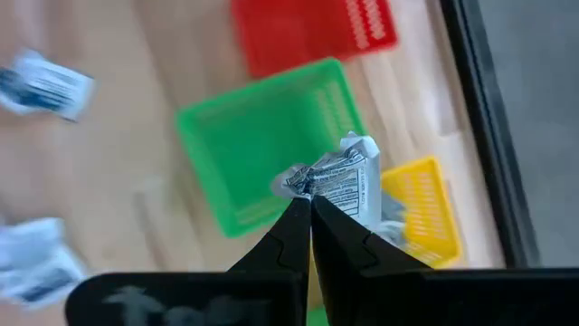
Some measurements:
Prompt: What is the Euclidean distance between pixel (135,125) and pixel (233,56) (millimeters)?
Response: 120 millimetres

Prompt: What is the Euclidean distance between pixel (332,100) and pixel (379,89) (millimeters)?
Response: 94 millimetres

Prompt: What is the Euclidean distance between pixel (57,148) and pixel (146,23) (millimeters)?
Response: 142 millimetres

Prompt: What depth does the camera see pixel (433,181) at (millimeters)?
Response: 319 millimetres

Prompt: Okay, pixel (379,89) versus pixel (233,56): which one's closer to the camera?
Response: Pixel (233,56)

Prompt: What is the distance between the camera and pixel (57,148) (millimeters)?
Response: 264 millimetres

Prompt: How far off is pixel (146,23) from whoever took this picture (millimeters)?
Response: 282 millimetres

